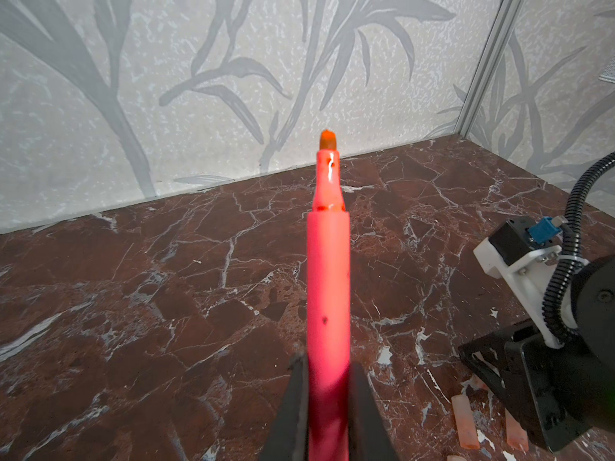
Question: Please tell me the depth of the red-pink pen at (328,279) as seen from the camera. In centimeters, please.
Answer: 7.8 centimeters

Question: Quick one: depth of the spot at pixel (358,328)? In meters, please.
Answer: 0.290 meters

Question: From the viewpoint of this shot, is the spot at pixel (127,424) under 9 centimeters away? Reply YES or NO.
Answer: NO

